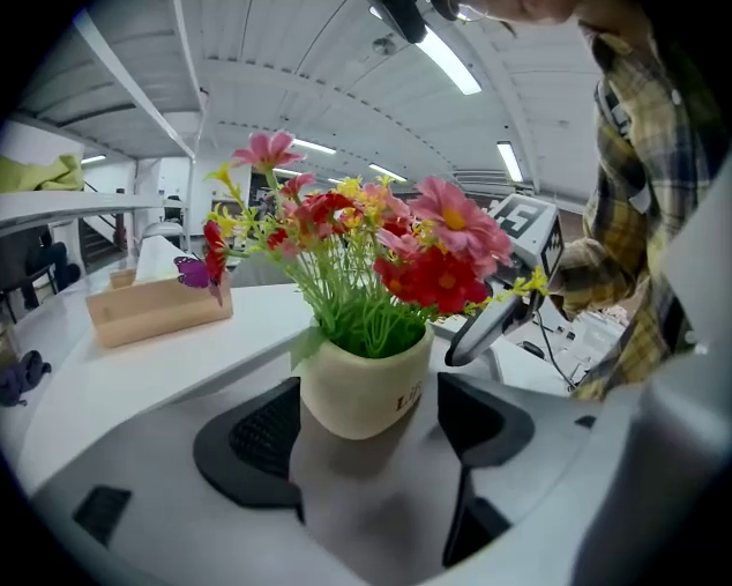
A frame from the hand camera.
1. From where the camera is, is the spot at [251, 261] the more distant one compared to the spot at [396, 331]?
Yes.
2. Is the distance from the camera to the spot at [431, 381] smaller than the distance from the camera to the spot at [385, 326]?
No.
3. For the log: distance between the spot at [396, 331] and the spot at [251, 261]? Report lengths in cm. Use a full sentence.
The Euclidean distance from the spot at [396, 331] to the spot at [251, 261] measures 93.6 cm.
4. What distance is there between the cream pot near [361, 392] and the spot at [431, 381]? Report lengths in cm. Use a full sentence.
A string stretched from the cream pot near [361, 392] to the spot at [431, 381] would measure 12.4 cm.
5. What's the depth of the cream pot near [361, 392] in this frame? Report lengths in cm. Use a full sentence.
The picture puts the cream pot near [361, 392] at a depth of 10.4 cm.
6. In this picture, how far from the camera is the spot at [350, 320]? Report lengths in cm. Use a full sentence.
The distance from the camera to the spot at [350, 320] comes out to 11.8 cm.
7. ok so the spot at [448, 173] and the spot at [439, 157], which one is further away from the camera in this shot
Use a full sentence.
Measured from the camera, the farther of the spot at [448, 173] and the spot at [439, 157] is the spot at [448, 173].
